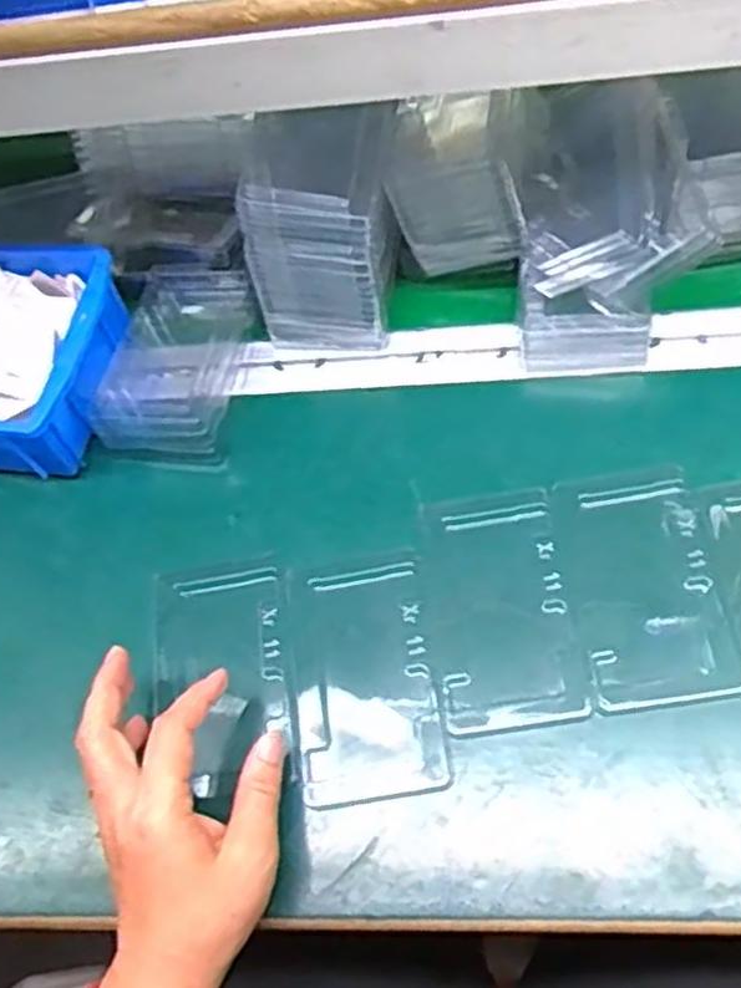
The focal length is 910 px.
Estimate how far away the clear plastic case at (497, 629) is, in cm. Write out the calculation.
Edges: (481, 496), (517, 730)
Actual size ≈ 12.5 cm
Apparent size = √((517 - 481)² + (730 - 496)²) = 237 px
Distance = focal length × actual size / apparent size = 910 × 12.5 / 237 = 48.0 cm
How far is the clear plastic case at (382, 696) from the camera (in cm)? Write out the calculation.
Edges: (342, 565), (380, 801)
Actual size ≈ 12.5 cm
Apparent size = √((380 - 342)² + (801 - 565)²) = 239 px
Distance = focal length × actual size / apparent size = 910 × 12.5 / 239 = 47.6 cm
